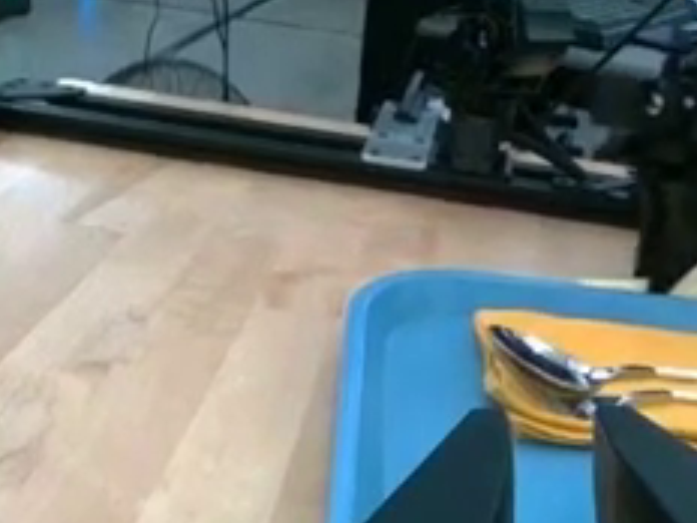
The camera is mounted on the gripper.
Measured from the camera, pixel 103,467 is 39.4cm away.
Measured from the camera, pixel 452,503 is 8.0cm away.
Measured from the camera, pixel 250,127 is 80.3cm away.
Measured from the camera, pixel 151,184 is 69.6cm away.
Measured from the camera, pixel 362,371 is 44.0cm away.
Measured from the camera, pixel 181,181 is 71.0cm away.
